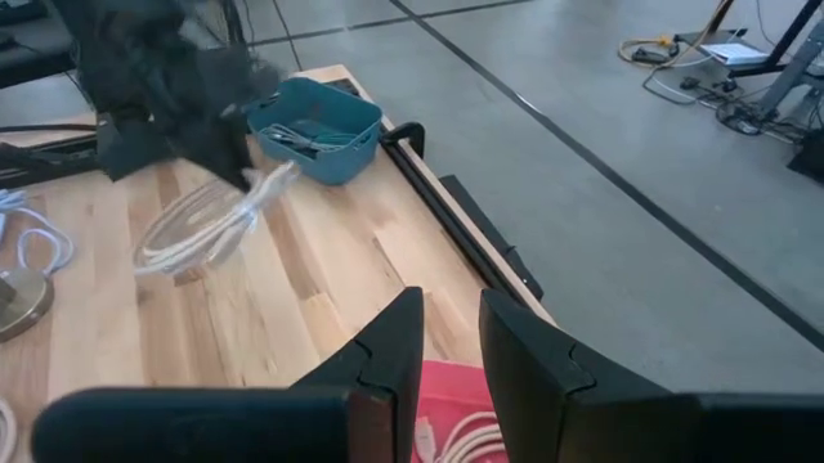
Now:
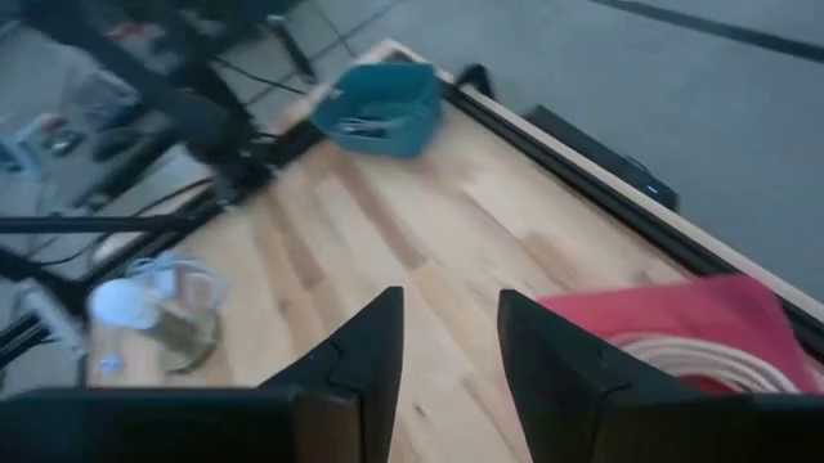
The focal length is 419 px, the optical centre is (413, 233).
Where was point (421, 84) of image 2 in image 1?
[365, 122]
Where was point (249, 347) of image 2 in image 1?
[83, 333]
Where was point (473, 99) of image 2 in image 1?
[405, 152]
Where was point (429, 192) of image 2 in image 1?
[340, 225]
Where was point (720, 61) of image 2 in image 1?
[596, 191]
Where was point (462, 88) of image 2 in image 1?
[399, 139]
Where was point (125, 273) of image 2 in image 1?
out of view
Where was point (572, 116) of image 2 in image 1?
[474, 193]
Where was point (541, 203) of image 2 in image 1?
[440, 269]
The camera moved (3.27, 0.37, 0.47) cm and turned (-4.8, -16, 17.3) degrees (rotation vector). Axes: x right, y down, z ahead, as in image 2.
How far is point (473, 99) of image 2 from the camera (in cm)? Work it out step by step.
Same point in image 1: (405, 152)
Lens distortion: small
Corrected for the turn = (405, 152) rotated by (4.8, 16, -17.3) degrees = (493, 101)
Disparity in x = 493 - 473 = 20 px
Pixels from centre = 493 - 413 = 80 px
Depth = (focal length * move right - pixels from centre * move ahead) / disparity = (419 * 3.27 - 80 * 0.47) / 20 = (1370.13 - 37.6) / 20 = 1332.53 / 20 = 66.6 cm
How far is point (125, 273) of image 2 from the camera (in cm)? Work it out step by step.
Same point in image 1: out of view, so can't triangulate
Estimated depth: about 73.8 cm
